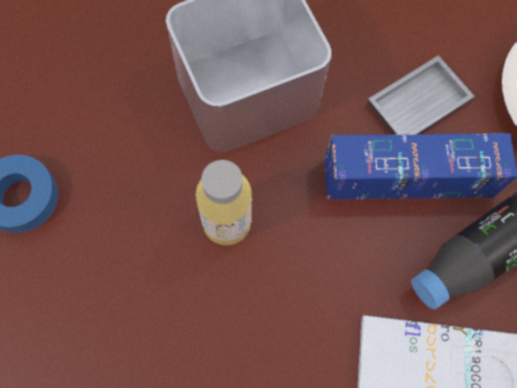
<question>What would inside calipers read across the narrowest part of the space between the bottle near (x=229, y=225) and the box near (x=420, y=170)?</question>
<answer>About 7 cm</answer>
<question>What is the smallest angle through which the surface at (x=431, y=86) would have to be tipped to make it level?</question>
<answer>About 0°</answer>
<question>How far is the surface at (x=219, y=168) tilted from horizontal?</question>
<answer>About 0°</answer>
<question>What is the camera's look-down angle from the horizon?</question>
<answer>About 70°</answer>
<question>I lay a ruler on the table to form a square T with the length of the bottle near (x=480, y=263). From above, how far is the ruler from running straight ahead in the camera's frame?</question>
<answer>About 34°</answer>
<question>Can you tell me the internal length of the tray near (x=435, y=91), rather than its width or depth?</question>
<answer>About 8 cm</answer>
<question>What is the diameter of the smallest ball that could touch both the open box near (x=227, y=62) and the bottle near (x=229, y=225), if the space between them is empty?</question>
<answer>About 5 cm</answer>
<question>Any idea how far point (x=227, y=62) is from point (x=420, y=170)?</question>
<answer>About 22 cm</answer>
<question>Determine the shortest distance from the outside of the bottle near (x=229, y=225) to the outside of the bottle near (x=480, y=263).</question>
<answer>About 14 cm</answer>
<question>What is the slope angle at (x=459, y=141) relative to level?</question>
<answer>About 0°</answer>
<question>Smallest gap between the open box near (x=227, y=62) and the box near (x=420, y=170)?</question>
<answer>About 4 cm</answer>
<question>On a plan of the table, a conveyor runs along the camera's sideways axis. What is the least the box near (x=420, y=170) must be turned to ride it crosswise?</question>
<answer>About 86°</answer>
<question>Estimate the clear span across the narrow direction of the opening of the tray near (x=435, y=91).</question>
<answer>About 4 cm</answer>
